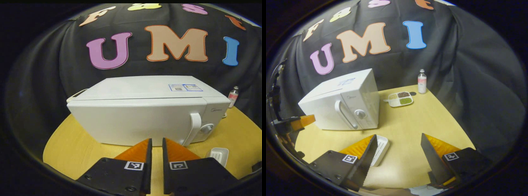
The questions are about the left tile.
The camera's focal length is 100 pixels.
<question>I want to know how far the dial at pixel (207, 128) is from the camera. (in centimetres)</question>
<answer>20</answer>
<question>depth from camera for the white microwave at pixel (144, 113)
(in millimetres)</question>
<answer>209</answer>
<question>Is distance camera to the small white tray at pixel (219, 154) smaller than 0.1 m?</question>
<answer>nope</answer>
